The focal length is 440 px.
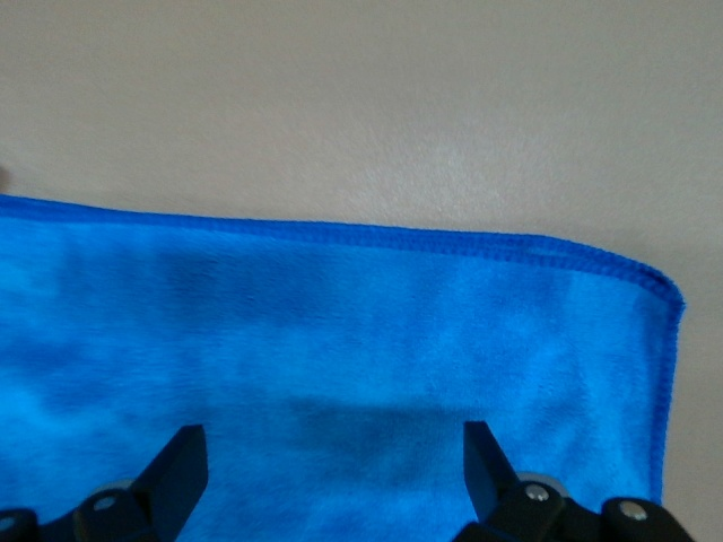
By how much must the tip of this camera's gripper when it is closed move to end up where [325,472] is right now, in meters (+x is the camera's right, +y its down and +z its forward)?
(-0.005, 0.023, 0.017)

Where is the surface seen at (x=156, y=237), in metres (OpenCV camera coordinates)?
(-0.082, -0.014, 0.171)

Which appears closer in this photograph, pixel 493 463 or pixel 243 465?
pixel 493 463

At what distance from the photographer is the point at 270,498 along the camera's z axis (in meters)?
0.18

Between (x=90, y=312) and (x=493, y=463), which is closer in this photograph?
(x=493, y=463)

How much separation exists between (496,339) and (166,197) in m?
0.14

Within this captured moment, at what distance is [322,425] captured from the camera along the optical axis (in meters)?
0.18

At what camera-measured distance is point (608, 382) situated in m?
0.18

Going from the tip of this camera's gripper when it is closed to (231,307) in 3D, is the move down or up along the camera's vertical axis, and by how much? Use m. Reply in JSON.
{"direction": "up", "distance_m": 0.046}

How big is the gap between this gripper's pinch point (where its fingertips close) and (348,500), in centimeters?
4.0

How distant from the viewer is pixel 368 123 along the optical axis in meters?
0.17

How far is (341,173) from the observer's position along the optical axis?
0.17 m

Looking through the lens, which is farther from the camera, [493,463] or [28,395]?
[28,395]

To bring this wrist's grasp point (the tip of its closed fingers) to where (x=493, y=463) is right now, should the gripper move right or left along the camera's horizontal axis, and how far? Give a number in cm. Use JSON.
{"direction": "right", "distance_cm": 4.6}

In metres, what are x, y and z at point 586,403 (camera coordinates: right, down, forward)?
(0.090, 0.053, 0.176)

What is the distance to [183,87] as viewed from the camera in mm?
170

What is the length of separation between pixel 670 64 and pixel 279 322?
188 mm

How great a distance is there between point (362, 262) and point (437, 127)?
62 mm

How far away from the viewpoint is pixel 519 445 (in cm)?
17.8

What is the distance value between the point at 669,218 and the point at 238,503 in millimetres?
215

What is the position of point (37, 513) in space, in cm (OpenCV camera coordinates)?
(-13.6, 10.0, 18.1)

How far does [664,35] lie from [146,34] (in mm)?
204

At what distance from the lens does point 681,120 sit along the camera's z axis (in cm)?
17.6

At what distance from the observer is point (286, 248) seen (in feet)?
0.56

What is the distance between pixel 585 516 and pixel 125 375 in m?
0.17
